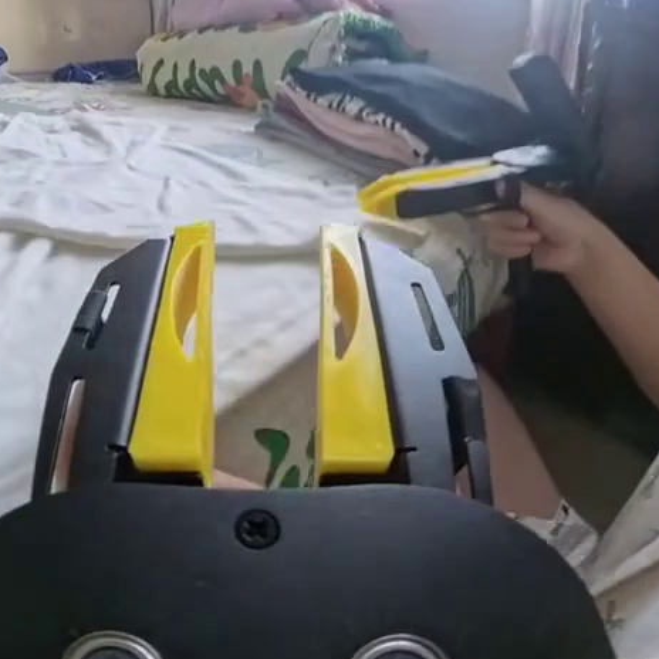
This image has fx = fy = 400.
How far is the point at x=328, y=124 from me, looking through this camera?
A) 1.05 m B) 0.35 m C) 0.20 m D) 0.61 m

D

I'd like the distance from the camera to the point at x=195, y=84.
A) 1.13 m B) 1.95 m C) 3.36 m

A

How far is the point at x=12, y=51 from me, looking through this camera?
A) 1.37 m B) 0.77 m

A

Which one is farther, camera-wise: the point at x=111, y=53 or the point at x=115, y=87?
A) the point at x=111, y=53 B) the point at x=115, y=87

A

